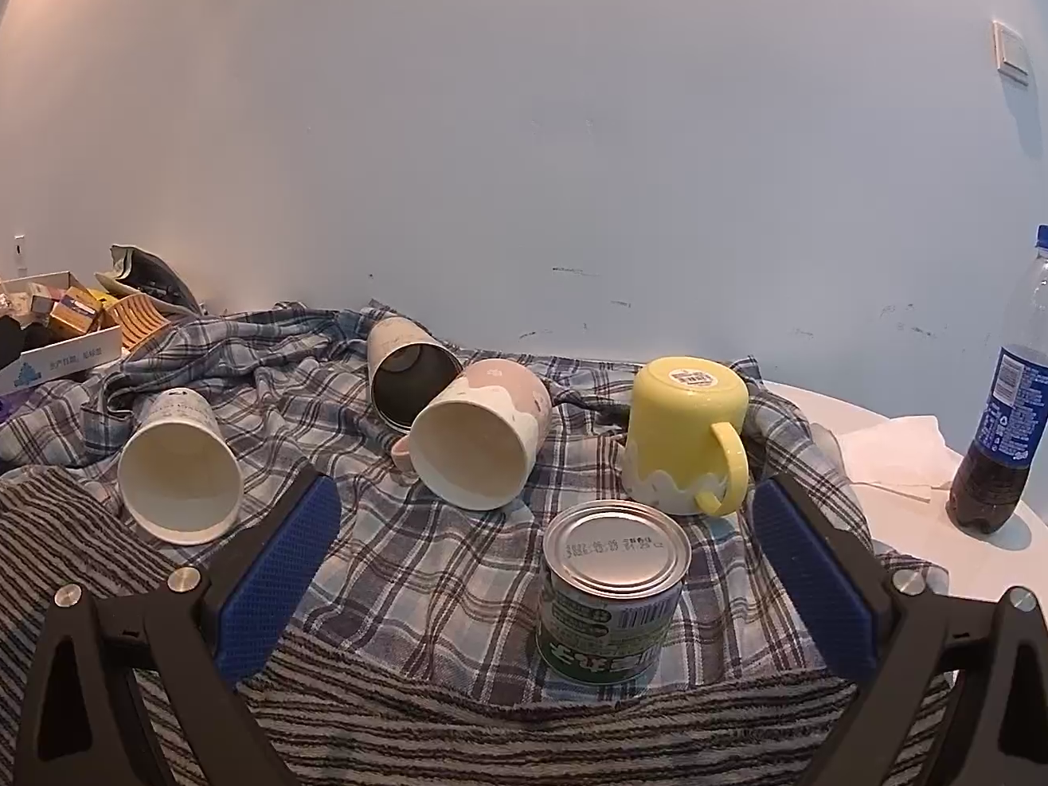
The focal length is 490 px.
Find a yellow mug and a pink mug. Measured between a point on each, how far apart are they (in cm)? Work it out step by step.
Yellow mug: at (684, 450), depth ≈ 30.6 cm
Pink mug: at (480, 432), depth ≈ 30.3 cm
Difference in the image plane ≈ 13.3 cm
Depth difference = 30.6 - 30.3 = 0.3 cm
Distance = √(difference in the image plane² + depth difference²) = √(13.3² + 0.3²) = 13.3 cm
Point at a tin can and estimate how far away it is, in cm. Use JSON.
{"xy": [617, 558], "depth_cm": 19.0}
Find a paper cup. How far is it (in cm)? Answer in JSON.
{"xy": [179, 475], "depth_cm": 25.9}
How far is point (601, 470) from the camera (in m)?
0.37
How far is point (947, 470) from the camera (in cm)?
34.4
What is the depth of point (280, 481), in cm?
31.8
